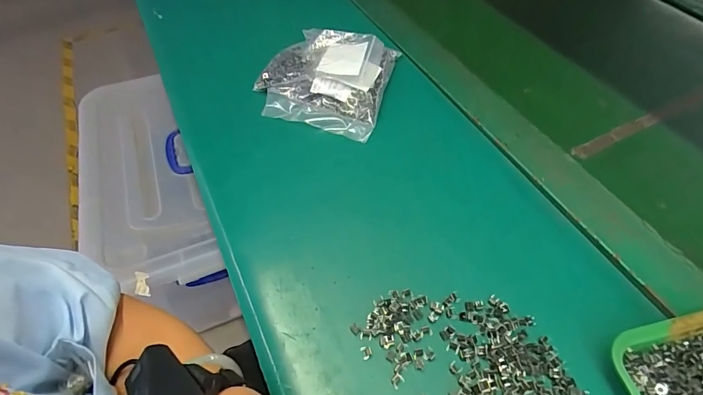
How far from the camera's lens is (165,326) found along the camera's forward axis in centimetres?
31.4

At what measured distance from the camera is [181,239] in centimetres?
75.6

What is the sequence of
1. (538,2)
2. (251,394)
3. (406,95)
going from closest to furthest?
1. (251,394)
2. (406,95)
3. (538,2)

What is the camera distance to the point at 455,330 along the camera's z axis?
29.9 centimetres

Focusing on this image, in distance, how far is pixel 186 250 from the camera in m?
0.733

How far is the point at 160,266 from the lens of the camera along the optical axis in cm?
72.2

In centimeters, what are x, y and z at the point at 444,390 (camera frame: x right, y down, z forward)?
(6.6, 13.7, 27.5)

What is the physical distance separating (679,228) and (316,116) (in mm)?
375

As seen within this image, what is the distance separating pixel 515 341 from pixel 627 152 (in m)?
0.262

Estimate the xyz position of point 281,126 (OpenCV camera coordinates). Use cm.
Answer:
(-8.1, -8.3, 44.9)

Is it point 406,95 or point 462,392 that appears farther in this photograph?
point 406,95

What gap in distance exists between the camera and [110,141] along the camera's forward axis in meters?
0.948

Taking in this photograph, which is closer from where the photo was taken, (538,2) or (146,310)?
(146,310)

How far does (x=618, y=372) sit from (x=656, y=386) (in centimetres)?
2.4

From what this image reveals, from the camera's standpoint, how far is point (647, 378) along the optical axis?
0.882 ft

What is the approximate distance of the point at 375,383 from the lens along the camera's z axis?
279 millimetres

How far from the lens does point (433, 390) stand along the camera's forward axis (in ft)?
0.901

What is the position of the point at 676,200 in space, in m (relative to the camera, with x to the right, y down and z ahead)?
(0.317, 0.003, 0.377)

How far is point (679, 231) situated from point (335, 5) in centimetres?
62.1

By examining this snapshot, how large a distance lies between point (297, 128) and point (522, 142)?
25.3 centimetres

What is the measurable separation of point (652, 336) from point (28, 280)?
1.373ft

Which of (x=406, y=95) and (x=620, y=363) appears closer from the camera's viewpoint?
(x=620, y=363)

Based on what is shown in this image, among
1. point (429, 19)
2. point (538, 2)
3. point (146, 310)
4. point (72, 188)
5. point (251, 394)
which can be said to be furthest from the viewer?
point (72, 188)
